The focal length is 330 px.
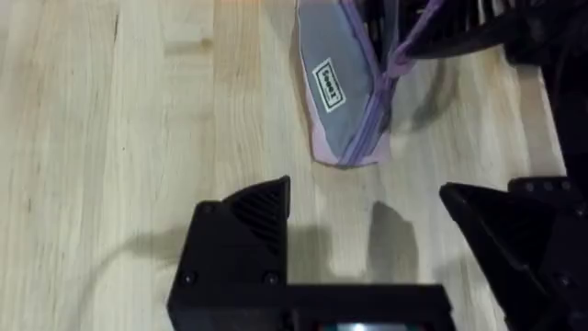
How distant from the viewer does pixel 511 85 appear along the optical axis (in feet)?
1.200

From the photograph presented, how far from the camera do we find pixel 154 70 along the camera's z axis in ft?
1.040

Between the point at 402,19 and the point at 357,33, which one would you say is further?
the point at 357,33

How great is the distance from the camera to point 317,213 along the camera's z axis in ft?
0.996

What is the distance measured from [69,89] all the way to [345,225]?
0.915 ft

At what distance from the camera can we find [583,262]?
0.136 metres

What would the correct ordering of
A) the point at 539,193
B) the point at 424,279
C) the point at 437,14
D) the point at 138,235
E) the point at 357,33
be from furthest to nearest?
the point at 539,193, the point at 424,279, the point at 138,235, the point at 357,33, the point at 437,14

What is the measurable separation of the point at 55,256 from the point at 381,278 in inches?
10.72

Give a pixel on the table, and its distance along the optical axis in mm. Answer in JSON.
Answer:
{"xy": [111, 138], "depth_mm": 296}

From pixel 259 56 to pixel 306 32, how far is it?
6.0 cm

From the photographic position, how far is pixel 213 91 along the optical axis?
0.320 metres

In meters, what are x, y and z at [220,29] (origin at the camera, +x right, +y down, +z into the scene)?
(-0.072, -0.140, 0.336)

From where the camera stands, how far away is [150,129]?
30.3cm

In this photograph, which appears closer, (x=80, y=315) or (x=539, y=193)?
(x=80, y=315)

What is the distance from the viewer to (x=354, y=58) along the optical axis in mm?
251

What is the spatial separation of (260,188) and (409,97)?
0.761 ft

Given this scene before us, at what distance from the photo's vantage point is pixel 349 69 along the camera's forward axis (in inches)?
10.16

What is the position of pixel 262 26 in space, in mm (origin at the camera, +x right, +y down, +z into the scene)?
(-30, -146, 343)
